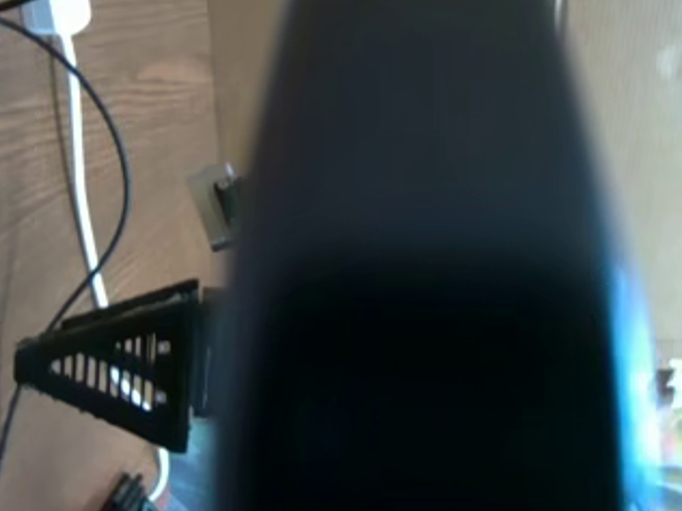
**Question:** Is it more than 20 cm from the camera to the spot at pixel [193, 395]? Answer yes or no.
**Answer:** yes

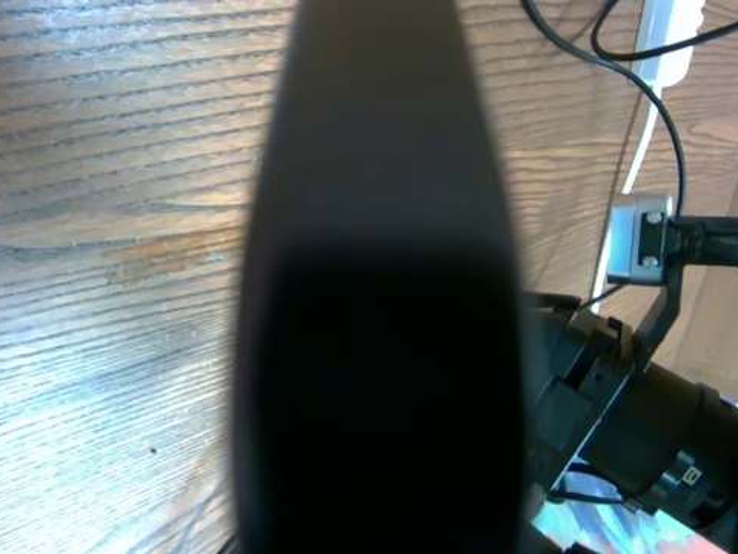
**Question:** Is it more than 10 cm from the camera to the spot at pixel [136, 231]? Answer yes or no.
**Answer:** yes

